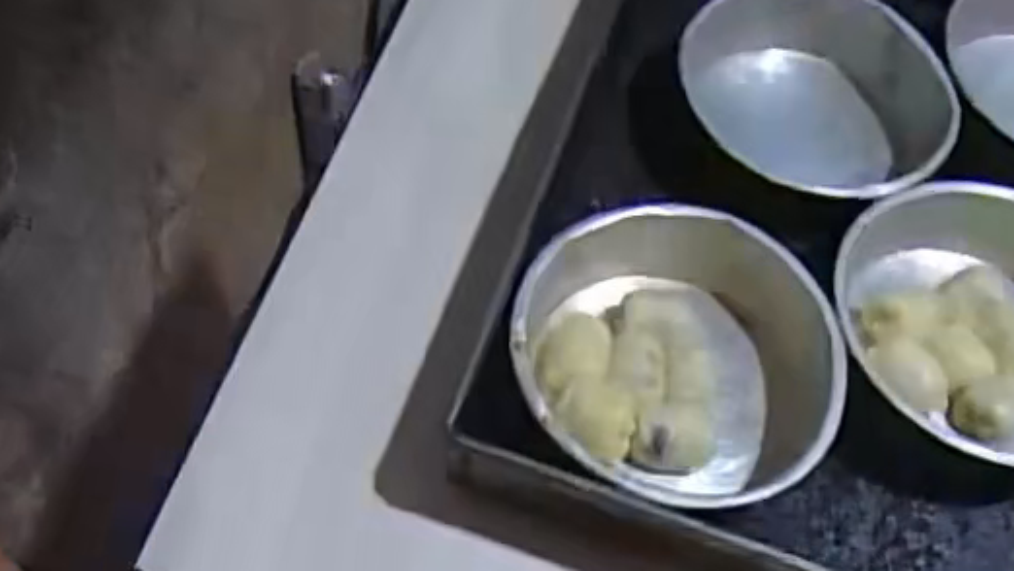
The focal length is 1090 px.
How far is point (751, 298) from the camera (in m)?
0.489
